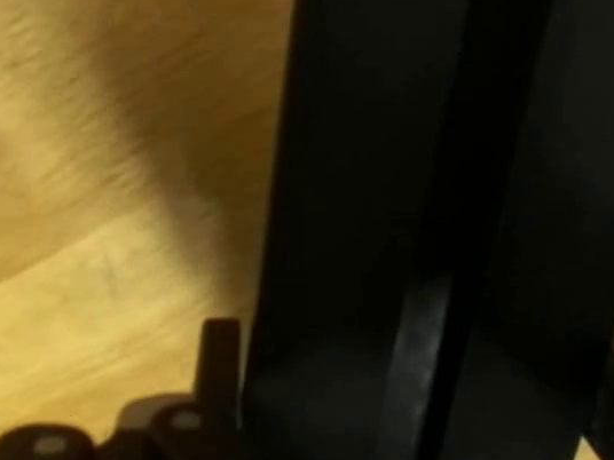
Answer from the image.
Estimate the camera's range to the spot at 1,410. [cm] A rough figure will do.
24
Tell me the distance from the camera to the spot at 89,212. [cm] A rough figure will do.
22
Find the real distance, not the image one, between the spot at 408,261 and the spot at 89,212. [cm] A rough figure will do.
11
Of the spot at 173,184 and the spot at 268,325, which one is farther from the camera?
spot at 173,184
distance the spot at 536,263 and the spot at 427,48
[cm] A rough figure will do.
4
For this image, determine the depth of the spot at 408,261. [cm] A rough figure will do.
14
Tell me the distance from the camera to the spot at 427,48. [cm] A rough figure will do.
13
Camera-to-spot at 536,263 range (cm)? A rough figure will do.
14
